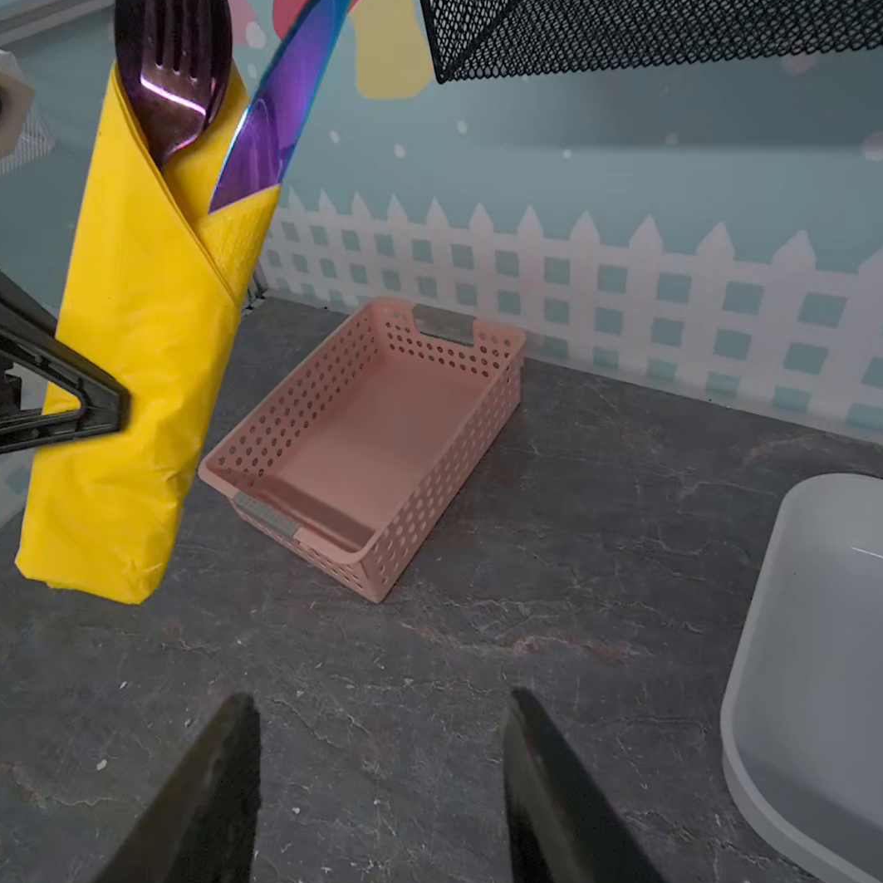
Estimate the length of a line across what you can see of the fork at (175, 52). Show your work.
Physical size ≈ 2.2 cm
Edges: (144, 52), (212, 52)
Apparent size = 212 - 144 = 68 px
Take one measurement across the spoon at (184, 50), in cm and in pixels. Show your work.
Physical size ≈ 3.7 cm
Edges: (115, 55), (231, 48)
Apparent size = √((231 - 115)² + (55 - 48)²) = 116 px
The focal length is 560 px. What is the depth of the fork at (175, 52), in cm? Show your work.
Depth = focal length · physical size / apparent size = 560 · 2.2 / 68 = 18.1 cm
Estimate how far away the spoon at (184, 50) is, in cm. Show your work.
Depth = focal length · physical size / apparent size = 560 · 3.7 / 116 = 17.9 cm
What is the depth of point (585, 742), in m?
0.382
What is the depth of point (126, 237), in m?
0.187
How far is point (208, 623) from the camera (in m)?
0.515
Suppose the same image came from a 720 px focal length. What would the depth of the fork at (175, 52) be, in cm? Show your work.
Depth = focal length · physical size / apparent size = 720 · 2.2 / 68 = 23.3 cm
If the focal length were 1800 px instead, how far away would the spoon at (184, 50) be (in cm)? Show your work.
Depth = focal length · physical size / apparent size = 1800 · 3.7 / 116 = 57.4 cm
